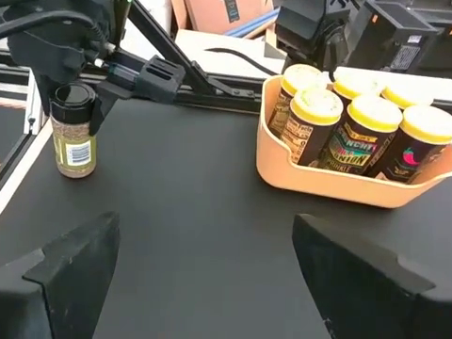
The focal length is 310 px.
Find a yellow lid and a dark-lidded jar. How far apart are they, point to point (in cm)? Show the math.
Yellow lid: at (429, 123), depth ~ 28.9 cm
Dark-lidded jar: at (72, 103), depth ~ 29.0 cm
Offset across the image ~ 34.3 cm
Depth offset = 29.0 - 28.9 = 0.1 cm
Total distance = sqrt(offset across the image**2 + depth offset**2) = sqrt(34.3**2 + 0.1**2) = 34.3 cm
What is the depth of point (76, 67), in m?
0.230
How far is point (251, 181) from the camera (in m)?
0.370
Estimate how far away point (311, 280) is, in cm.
9.5
